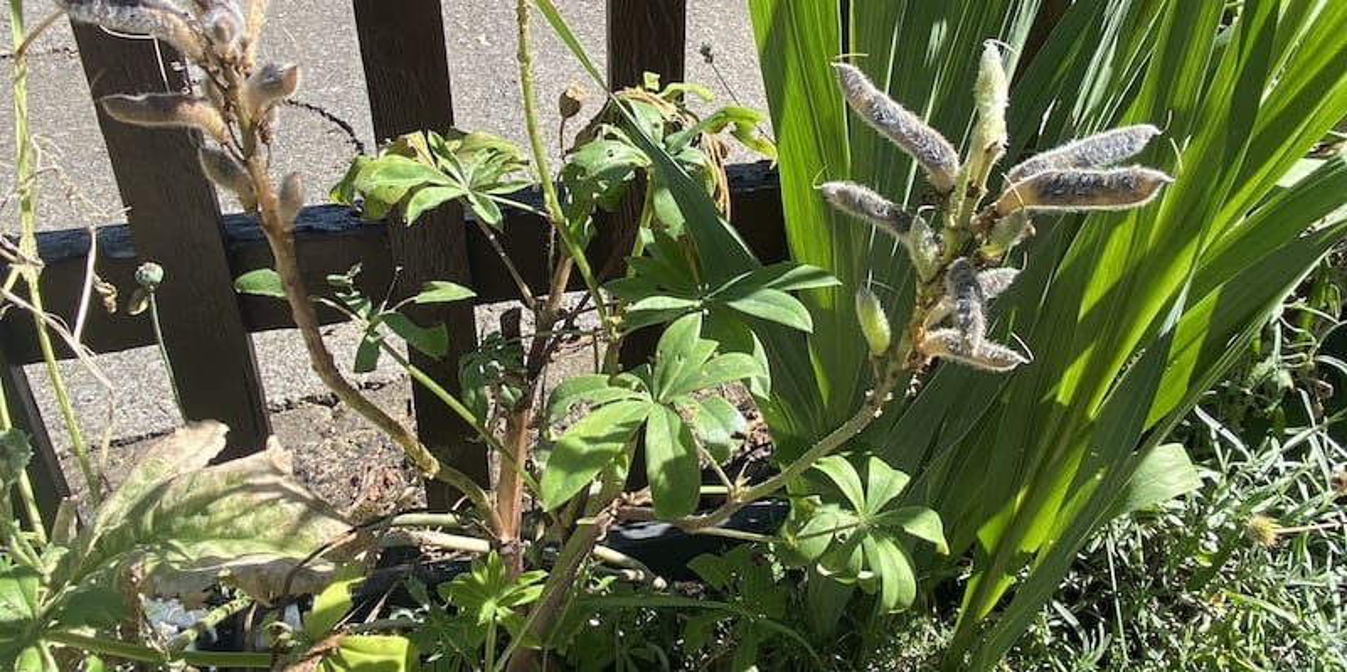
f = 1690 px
What's the fuzzy seed pod at (1083, 191)'s width? Give it in m. 0.010 m or so.
Distance from camera: which is greater, the fuzzy seed pod at (1083, 191) or the green stem at (165, 354)? The more distant is the green stem.
Length of the fuzzy seed pod at (1083, 191)? Give it in m. I'd say 0.046 m.
What's the distance to the weathered wood plank at (179, 243) from the camera position? Give it in m. Depth: 0.797 m.
